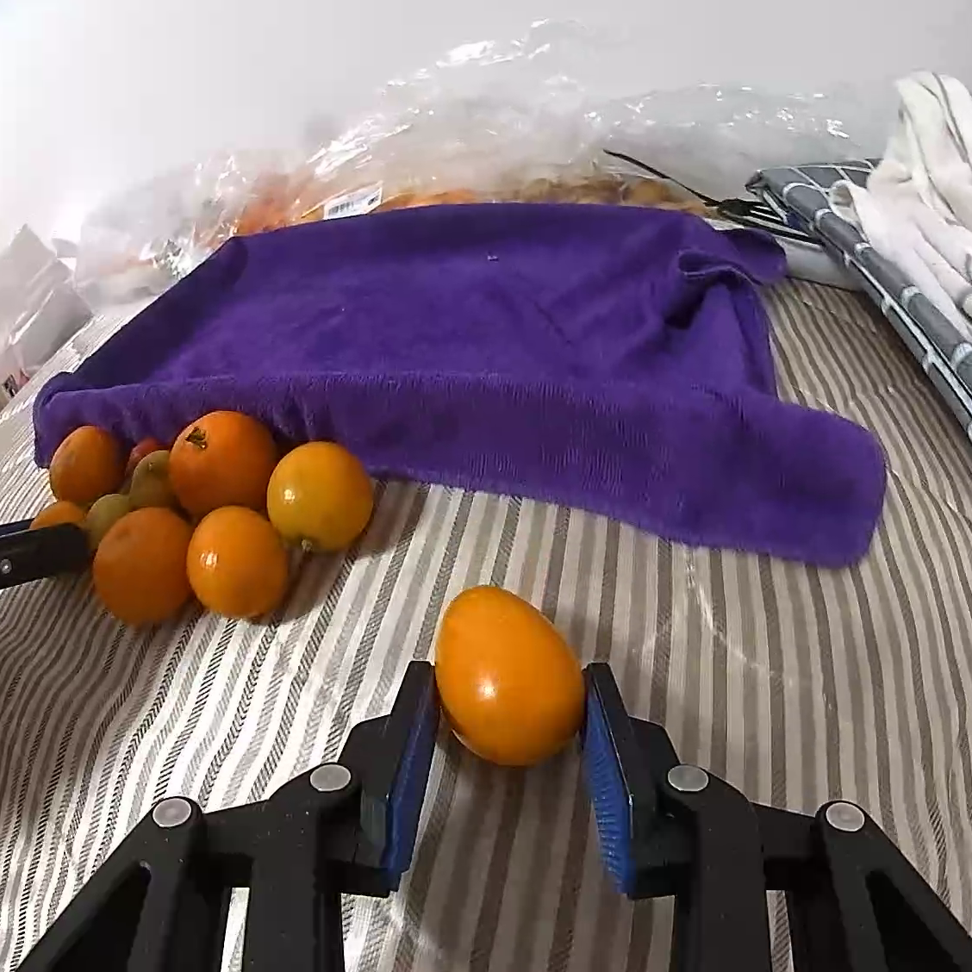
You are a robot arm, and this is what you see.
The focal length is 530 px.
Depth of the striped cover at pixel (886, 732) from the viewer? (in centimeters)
Approx. 10.8 cm.

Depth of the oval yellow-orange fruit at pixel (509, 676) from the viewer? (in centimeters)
Approx. 10.0 cm.

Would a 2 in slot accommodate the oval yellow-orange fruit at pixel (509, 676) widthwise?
Yep.

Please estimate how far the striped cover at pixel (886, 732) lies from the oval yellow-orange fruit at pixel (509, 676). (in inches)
Approx. 4.0 in.

